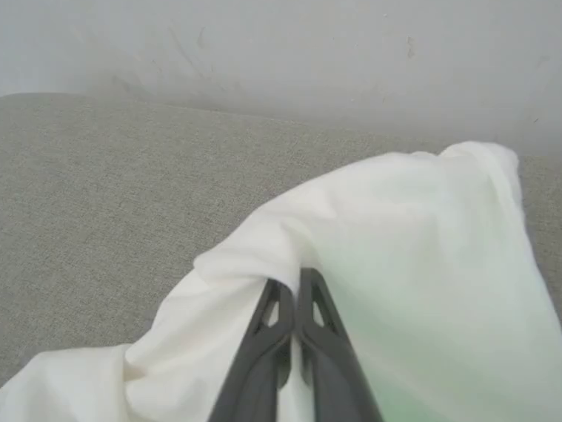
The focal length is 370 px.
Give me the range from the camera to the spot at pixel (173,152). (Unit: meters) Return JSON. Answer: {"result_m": 0.318}
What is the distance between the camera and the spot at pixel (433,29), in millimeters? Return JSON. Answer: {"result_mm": 296}
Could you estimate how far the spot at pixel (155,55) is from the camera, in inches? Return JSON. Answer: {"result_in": 17.4}
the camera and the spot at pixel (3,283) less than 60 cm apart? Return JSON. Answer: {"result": true}
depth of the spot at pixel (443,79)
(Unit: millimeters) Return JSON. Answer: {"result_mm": 330}
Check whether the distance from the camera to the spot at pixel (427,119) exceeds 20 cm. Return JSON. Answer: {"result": true}
